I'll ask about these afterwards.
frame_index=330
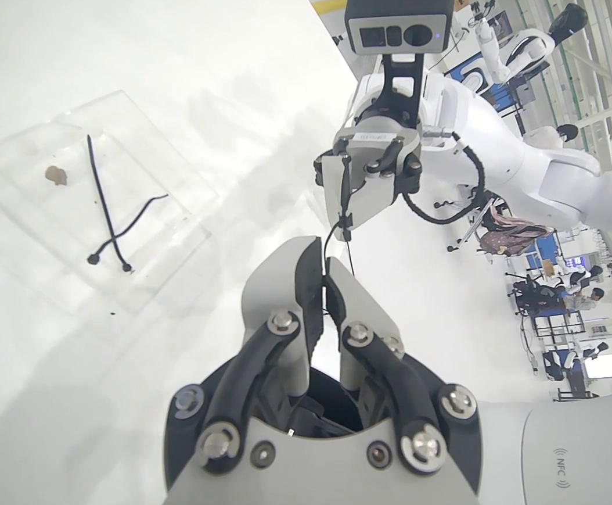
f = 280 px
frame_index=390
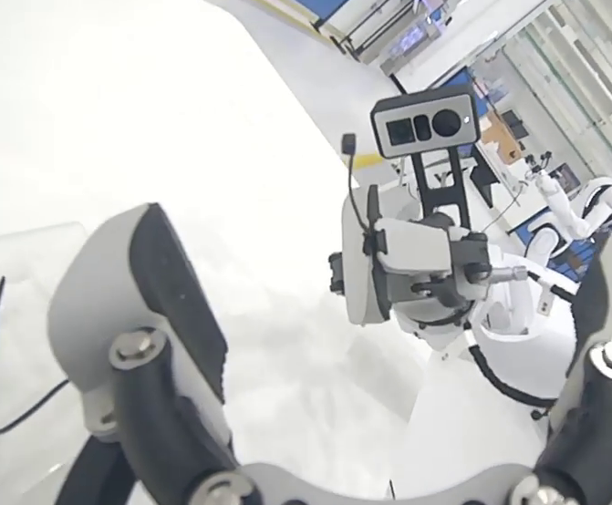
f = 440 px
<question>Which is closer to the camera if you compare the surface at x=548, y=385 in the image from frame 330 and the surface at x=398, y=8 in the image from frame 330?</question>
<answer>the surface at x=398, y=8 in the image from frame 330</answer>
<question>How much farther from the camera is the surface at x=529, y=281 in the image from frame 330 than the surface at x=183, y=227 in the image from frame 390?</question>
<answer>13.3 feet</answer>
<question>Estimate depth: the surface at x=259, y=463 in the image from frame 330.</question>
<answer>approximately 0.2 feet</answer>
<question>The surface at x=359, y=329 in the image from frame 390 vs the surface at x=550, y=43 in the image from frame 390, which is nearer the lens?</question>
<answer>the surface at x=359, y=329 in the image from frame 390</answer>
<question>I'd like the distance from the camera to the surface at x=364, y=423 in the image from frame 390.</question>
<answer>approximately 1.2 feet</answer>
